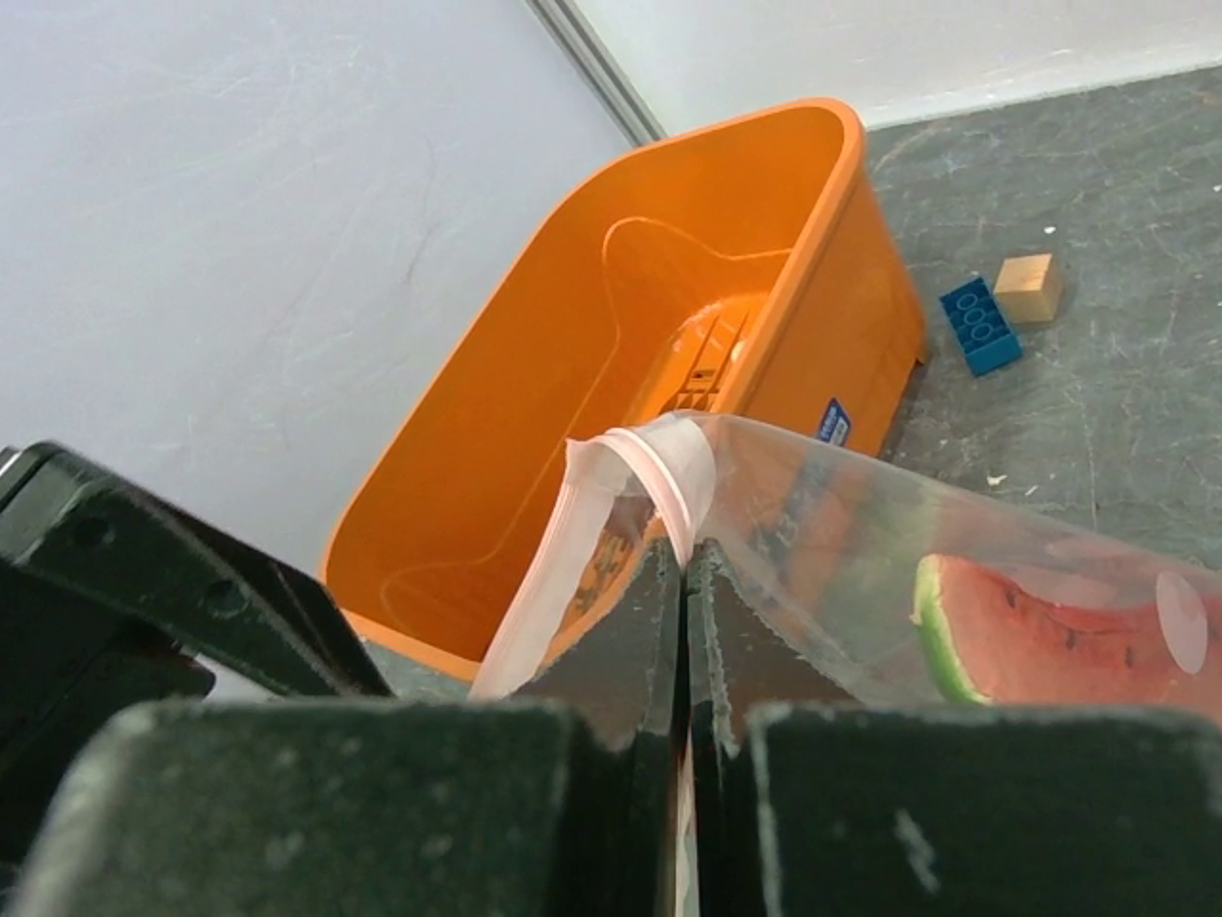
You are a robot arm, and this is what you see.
A gripper closing on the wooden block at (1028,291) needs an opening of about 0.041 metres.
The vector from the blue block at (976,319) to the wooden block at (1028,291) has a length of 0.036 metres.
From where the picture was taken, the blue block at (976,319) is about 0.517 metres away.
